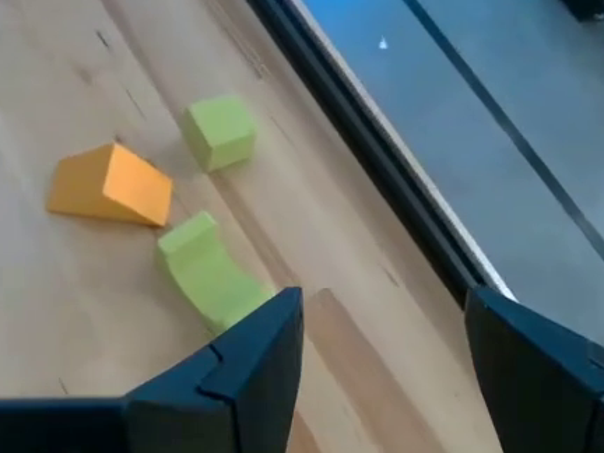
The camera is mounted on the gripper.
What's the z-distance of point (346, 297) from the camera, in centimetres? Estimated at 27.2 centimetres.
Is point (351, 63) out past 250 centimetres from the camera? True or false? False.
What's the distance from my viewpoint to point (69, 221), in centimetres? It's roughly 24.5 centimetres from the lens.
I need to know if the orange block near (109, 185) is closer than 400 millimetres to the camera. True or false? True.
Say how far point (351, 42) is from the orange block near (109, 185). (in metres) Around 1.601 metres, point to point.
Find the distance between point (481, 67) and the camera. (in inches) 72.2 inches, roughly.
